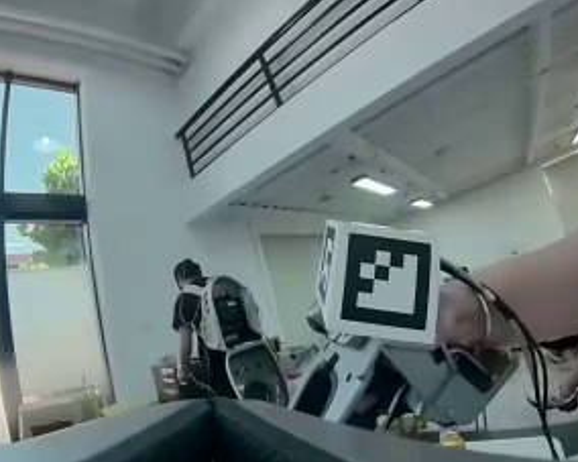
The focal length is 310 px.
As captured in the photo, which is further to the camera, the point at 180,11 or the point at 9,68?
the point at 180,11

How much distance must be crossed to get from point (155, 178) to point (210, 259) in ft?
5.249

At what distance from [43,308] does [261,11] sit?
4.712 metres

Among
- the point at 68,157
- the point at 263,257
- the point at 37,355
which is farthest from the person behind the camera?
the point at 263,257

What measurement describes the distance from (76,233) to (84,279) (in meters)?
0.672

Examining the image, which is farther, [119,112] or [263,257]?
[263,257]

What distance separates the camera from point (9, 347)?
7.994 feet

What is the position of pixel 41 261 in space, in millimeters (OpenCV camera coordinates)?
(-3069, 361, 3041)

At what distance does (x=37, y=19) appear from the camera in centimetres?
300.6

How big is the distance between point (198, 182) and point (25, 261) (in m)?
2.743

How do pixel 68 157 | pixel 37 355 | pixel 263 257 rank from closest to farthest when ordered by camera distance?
pixel 37 355 < pixel 68 157 < pixel 263 257

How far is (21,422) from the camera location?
1942 millimetres

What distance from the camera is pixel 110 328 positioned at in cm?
329.2

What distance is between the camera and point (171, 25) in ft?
14.863

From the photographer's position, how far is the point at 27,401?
2.262 metres

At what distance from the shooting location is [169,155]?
4843mm

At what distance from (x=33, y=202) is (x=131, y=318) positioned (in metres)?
2.053

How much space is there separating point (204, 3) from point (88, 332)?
510.9 centimetres

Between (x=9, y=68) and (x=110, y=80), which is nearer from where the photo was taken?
(x=9, y=68)

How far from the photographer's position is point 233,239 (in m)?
5.436

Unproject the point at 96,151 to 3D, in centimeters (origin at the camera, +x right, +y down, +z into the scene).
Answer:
(-271.7, -120.8, 381.0)

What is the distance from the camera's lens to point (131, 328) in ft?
11.481

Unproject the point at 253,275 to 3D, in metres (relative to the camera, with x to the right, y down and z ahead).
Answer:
(-0.631, 0.815, 5.531)
